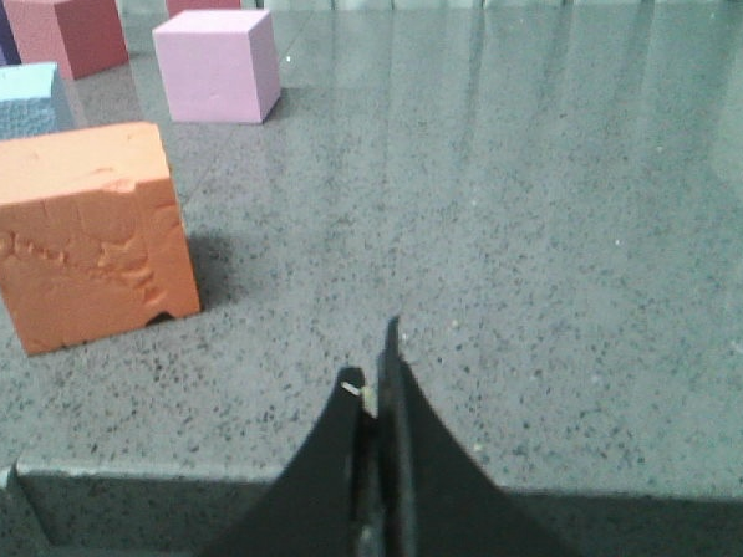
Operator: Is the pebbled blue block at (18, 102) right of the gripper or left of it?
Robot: Left.
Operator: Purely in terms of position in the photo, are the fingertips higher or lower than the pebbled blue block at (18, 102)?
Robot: Lower.
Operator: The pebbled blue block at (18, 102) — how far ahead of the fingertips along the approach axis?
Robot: 196 mm.
